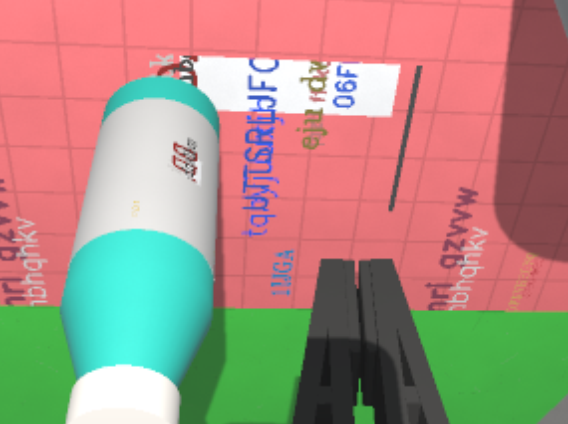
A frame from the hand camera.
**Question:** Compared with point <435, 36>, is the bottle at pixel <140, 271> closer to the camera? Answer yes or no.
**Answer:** Yes.

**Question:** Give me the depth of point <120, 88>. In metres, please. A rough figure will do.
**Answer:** 0.32 metres.

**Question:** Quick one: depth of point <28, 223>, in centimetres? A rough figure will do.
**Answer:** 37 centimetres.

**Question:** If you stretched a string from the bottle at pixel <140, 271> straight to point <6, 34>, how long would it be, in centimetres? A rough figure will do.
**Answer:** 12 centimetres.

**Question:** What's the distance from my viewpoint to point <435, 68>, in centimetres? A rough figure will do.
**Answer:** 32 centimetres.

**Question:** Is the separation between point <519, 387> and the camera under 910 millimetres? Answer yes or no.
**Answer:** Yes.

